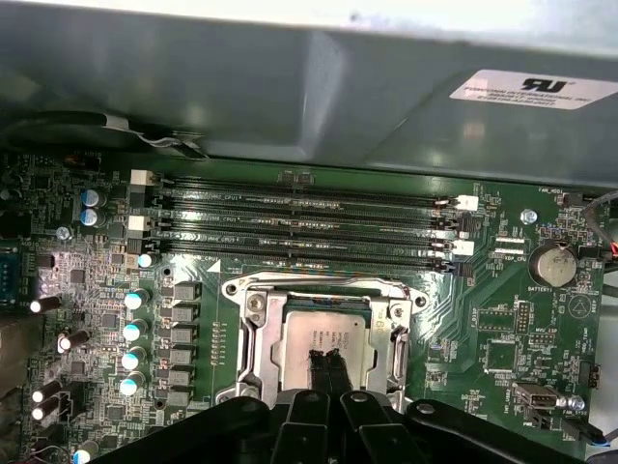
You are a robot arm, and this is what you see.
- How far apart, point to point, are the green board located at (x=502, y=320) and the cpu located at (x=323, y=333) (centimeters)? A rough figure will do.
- 9 centimetres.
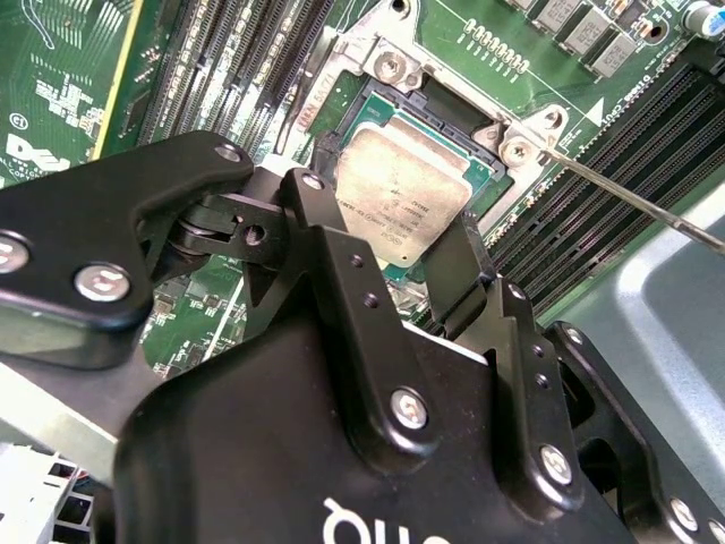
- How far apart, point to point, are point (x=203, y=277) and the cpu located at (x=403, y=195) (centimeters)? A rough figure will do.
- 9 centimetres.
